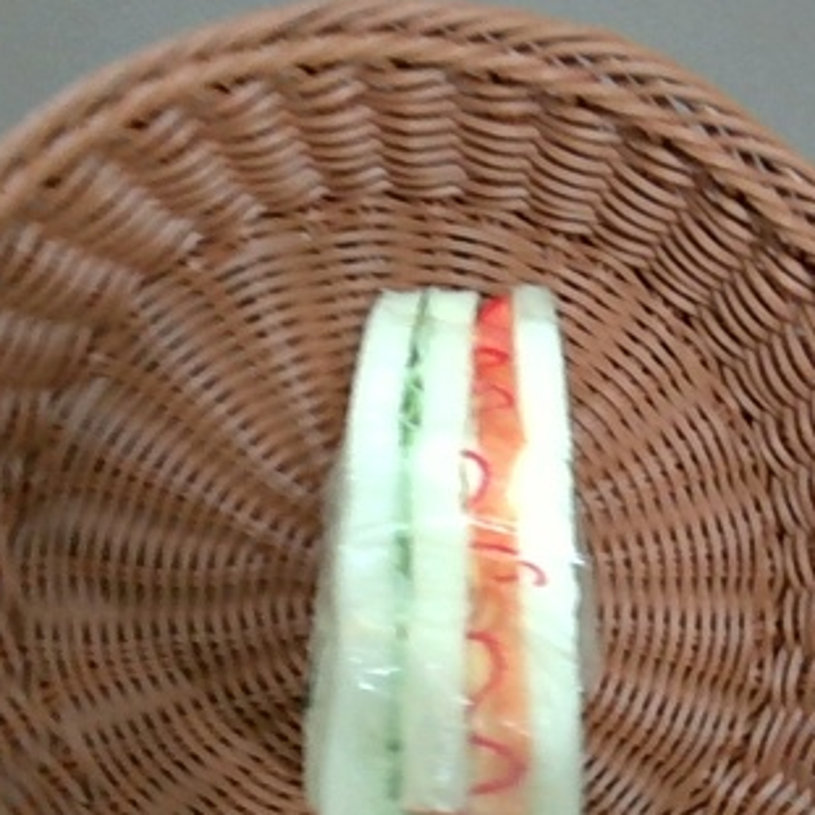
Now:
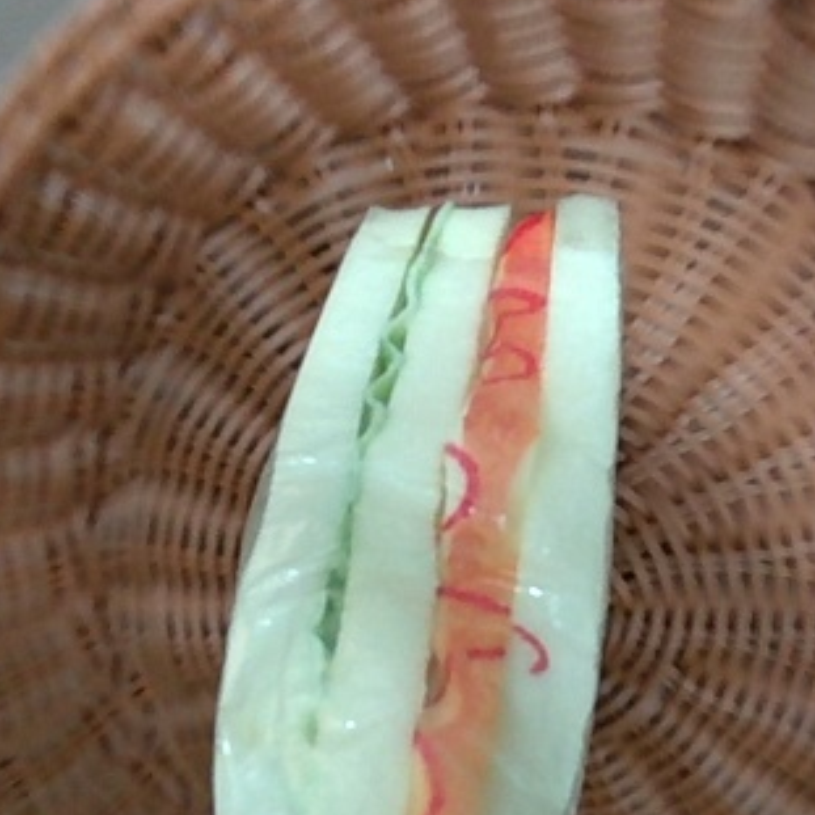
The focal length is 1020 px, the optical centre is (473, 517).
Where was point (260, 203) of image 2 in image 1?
[192, 261]
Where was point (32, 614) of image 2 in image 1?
out of view
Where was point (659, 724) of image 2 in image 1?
hidden
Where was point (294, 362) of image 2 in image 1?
[218, 397]
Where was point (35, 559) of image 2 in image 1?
out of view
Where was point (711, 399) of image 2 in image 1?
hidden
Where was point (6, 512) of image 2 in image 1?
out of view
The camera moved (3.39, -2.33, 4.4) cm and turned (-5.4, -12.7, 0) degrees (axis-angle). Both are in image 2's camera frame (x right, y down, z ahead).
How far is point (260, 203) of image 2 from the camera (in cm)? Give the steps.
Match in image 1: (192, 261)
Lens distortion: small
Corrected for the turn = (192, 261) rotated by (5.4, 12.7, 0) degrees = (421, 167)
Disparity in x = 421 − 260 = 161 px
Pixels from centre = 421 − 473 = -52 px
Depth = (focal length × move right − pixels from centre × move ahead) / disparity = (1020 × 3.39 − (-52) × 4.4) / 161 = (3457.8 − (-228.8)) / 161 = 3686.6 / 161 = 22.9 cm
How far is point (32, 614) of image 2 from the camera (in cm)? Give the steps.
Match in image 1: out of view, so can't triangulate
Depth by eye ≈ 25.0 cm
